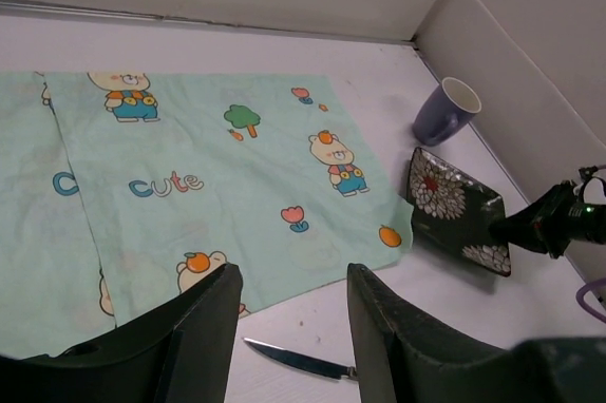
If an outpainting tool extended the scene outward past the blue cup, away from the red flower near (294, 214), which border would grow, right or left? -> Right
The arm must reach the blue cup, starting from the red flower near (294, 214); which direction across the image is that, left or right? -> Right
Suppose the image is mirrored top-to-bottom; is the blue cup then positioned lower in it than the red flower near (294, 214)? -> Yes
